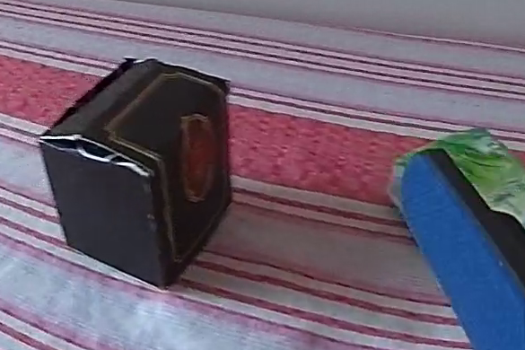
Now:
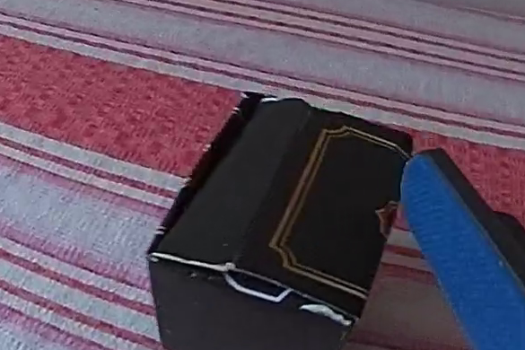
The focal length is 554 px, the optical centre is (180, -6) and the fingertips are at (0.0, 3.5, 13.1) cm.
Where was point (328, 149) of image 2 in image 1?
[160, 84]
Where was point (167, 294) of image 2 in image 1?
[56, 182]
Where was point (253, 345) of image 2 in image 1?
[108, 221]
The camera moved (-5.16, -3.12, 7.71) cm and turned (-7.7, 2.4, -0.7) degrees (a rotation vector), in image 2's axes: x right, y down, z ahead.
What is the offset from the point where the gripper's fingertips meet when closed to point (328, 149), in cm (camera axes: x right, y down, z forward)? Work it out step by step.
Same point in image 1: (160, 84)
Lens distortion: large, but it mostly cancels out here
Corrected for the turn = (160, 84) rotated by (7.7, -2.4, 0.7) degrees = (136, 8)
Disparity in x = 136 - 328 = -192 px
Pixels from centre = 136 - 180 = -44 px
Depth = (focal length * move right - pixels from centre * move ahead) / disparity = (554 * (-5.16) - (-44) * 7.71) / (-192) = (-2858.64 - (-339.24)) / (-192) = -2519.4 / (-192) = 13.1 cm
Right of the camera: about 3.7 cm
Down from the camera: about 3.9 cm
From the fingertips = (right, down, depth) - fingertips = (3.7, 3.9, 13.1) - (0.0, 3.5, 13.1) = (3.7, 0.4, 0.0) cm
Between the fingers? maybe
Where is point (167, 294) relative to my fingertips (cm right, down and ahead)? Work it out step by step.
Same point in image 1: (56, 182)
Lens distortion: too large to triangulate
Estimated depth: about 11.8 cm
Right of the camera: about -0.3 cm
Down from the camera: about 7.1 cm
From the fingertips = (right, down, depth) - fingertips = (-0.3, 7.1, 11.8) - (0.0, 3.5, 13.1) = (-0.3, 3.6, -1.3) cm
Between the fingers? no
